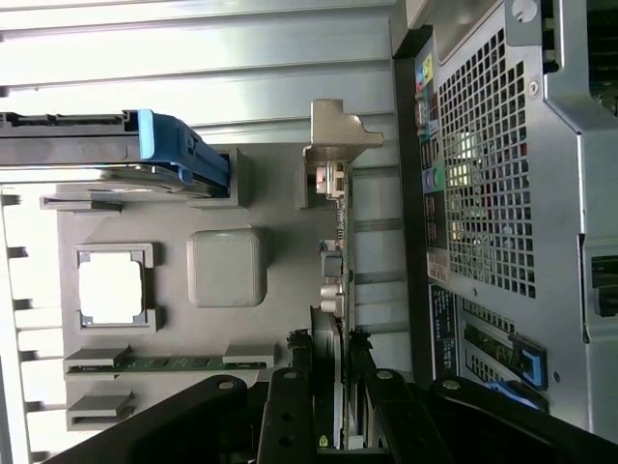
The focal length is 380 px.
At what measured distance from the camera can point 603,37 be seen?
0.262 meters

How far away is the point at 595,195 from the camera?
4.68 inches

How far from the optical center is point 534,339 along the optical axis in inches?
5.88

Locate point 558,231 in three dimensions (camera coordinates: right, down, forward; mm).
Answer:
(87, -2, 130)

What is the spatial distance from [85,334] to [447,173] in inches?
10.62

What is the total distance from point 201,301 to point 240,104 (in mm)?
186

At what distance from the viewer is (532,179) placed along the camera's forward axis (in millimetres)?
143

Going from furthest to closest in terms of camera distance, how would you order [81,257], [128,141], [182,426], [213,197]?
1. [81,257]
2. [213,197]
3. [128,141]
4. [182,426]

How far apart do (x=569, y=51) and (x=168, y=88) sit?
9.88 inches

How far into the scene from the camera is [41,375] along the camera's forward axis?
0.956ft

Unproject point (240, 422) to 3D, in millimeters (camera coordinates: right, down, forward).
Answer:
(-17, 48, 98)

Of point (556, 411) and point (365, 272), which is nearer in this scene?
point (556, 411)

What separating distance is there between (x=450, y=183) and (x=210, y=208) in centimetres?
16.1

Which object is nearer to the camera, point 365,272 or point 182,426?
point 182,426

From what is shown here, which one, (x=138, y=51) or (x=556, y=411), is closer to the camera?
(x=556, y=411)

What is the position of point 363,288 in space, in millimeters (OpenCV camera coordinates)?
(42, 39, 290)

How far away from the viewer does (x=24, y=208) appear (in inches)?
11.21

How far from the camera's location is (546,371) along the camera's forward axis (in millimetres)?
143

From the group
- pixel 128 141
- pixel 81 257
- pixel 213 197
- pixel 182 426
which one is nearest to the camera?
pixel 182 426

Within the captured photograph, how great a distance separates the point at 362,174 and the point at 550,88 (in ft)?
0.524

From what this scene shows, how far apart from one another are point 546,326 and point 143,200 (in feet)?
0.821

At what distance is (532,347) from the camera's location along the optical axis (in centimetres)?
14.9

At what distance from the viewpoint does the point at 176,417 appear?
0.084m
